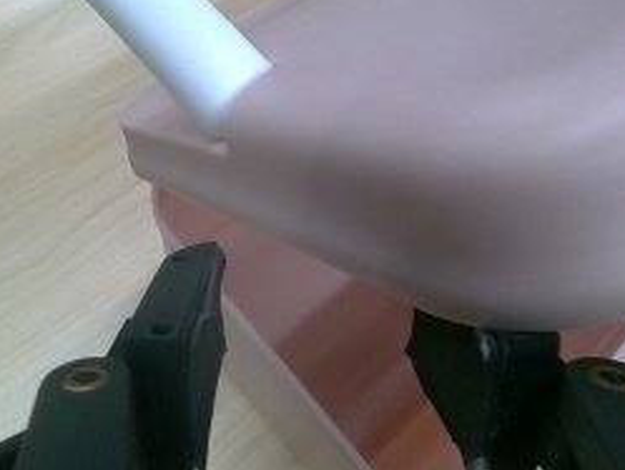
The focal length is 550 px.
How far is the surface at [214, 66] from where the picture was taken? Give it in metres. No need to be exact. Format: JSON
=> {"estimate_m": 0.09}
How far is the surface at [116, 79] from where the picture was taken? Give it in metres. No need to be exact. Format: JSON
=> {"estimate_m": 0.34}
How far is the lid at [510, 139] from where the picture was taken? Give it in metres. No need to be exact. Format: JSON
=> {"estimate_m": 0.06}
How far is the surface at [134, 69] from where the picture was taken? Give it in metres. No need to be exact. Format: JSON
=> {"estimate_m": 0.34}
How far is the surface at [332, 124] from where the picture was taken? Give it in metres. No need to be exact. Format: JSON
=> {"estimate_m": 0.08}
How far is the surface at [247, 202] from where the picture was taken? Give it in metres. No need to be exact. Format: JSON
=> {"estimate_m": 0.09}
